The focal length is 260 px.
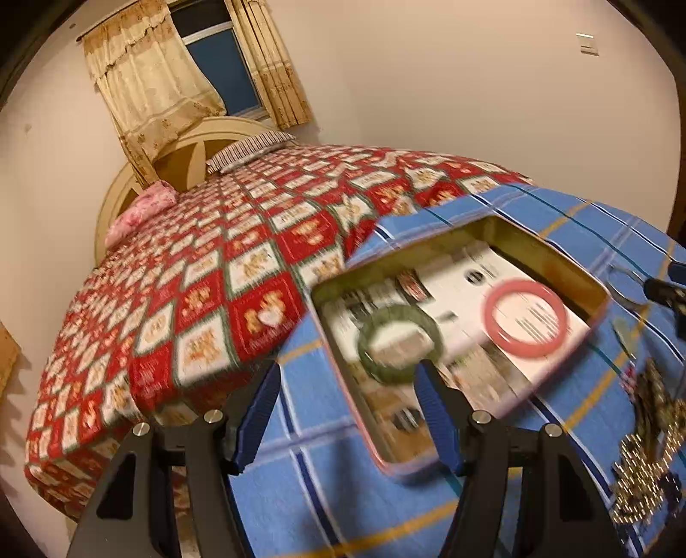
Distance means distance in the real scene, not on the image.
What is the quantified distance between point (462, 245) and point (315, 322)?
0.17 meters

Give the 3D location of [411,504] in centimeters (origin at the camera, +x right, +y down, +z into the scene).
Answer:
(3.8, 11.9, 11.3)

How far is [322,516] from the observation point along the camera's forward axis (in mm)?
114

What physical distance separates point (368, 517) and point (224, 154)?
1.96 metres

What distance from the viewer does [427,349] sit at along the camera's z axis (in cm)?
18.8

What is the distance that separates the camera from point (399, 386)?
17.1 cm

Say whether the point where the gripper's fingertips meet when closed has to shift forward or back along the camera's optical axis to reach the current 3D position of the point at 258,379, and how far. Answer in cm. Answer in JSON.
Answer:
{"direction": "back", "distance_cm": 3.6}

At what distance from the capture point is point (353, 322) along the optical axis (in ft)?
0.71

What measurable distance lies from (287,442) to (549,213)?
384 mm

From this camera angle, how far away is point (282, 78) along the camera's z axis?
1499 millimetres

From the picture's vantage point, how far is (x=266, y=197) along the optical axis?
0.68 m

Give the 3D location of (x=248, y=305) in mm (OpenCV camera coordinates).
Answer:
(-120, 12, 313)

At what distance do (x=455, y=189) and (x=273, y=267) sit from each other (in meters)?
0.32

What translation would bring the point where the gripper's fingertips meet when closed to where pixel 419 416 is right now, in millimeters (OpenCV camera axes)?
(47, 42, 21)

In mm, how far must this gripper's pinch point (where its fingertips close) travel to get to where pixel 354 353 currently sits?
68

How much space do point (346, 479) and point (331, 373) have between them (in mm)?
82

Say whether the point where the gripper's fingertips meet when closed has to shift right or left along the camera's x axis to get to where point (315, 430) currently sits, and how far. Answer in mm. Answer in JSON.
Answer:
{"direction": "left", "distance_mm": 20}

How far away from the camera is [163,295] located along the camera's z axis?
402mm

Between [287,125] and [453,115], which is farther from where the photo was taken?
[287,125]

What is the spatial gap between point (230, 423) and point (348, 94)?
8.497 feet

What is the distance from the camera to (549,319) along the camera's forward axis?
0.557 ft

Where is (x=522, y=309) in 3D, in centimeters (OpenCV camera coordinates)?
(15.0, 1.2, 18.7)

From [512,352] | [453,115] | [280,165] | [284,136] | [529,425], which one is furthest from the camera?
[284,136]

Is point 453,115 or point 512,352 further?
point 453,115

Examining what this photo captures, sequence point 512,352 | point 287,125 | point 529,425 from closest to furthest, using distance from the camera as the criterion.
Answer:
point 529,425 < point 512,352 < point 287,125

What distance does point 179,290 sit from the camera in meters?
0.38

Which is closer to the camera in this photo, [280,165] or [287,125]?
[280,165]
